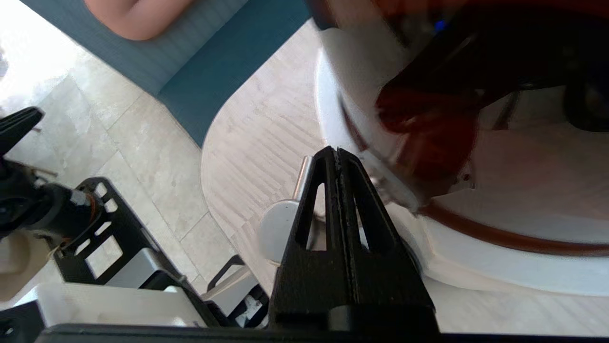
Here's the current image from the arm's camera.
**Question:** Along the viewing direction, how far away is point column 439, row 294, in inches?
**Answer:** 12.5 in.

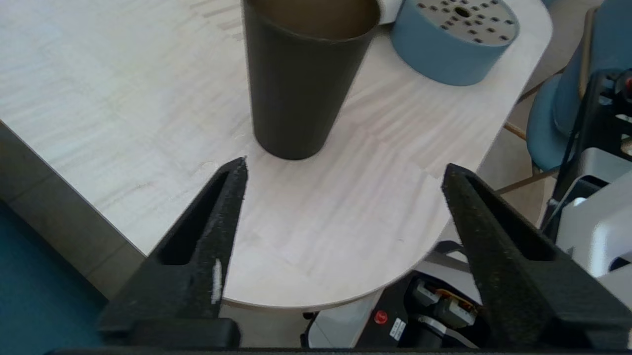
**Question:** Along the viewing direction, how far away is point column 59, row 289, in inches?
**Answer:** 18.1 in.

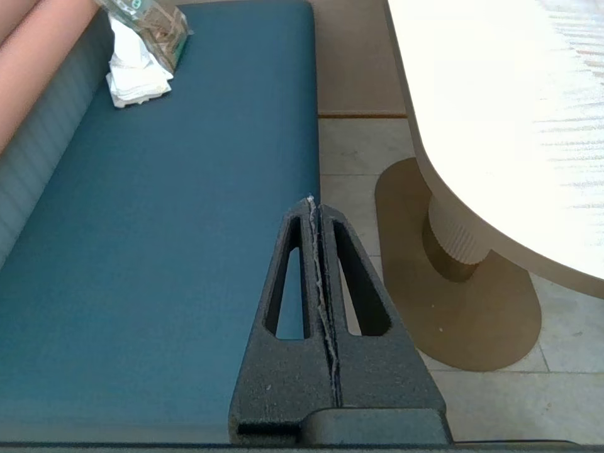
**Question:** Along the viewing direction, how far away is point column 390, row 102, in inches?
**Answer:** 64.9 in.

